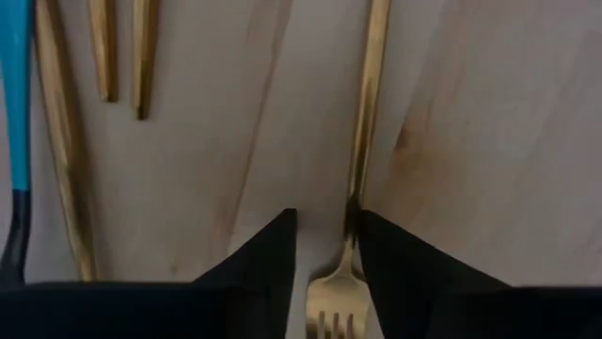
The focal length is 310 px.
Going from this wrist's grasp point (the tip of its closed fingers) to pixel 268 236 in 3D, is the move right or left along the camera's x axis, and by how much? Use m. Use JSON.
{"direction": "left", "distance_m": 0.019}

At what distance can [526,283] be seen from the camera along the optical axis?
4.55 inches

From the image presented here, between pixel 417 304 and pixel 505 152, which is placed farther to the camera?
pixel 505 152

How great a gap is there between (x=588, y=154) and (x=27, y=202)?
19.0 centimetres

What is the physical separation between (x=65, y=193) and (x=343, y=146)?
0.316 feet

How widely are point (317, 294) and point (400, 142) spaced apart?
63 mm

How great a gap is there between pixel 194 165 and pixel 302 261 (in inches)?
2.03

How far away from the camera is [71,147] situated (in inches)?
3.95

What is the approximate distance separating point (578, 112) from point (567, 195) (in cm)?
2.9

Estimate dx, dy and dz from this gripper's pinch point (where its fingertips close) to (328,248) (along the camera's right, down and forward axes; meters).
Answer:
(-0.001, 0.009, 0.002)

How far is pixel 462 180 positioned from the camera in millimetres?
106

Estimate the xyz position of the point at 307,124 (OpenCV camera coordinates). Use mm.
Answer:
(1, -16, 101)

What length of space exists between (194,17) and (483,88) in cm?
9.5

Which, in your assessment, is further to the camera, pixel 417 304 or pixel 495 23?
pixel 495 23

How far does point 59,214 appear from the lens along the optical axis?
0.11m

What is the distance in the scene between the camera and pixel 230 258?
6.8 cm

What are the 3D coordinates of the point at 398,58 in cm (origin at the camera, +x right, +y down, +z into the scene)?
(3.0, -3.6, 9.6)

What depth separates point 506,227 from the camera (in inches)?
4.33

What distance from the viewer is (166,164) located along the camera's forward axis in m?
0.10

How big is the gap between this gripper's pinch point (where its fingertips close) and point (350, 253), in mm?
13

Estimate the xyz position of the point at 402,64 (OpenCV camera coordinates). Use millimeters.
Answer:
(32, -34, 97)

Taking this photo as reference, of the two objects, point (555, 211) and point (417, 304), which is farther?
point (555, 211)

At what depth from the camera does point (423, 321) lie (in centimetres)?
6.1

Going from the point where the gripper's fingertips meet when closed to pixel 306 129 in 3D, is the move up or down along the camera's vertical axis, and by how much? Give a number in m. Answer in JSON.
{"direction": "up", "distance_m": 0.033}

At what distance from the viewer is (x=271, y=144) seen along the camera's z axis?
0.335ft
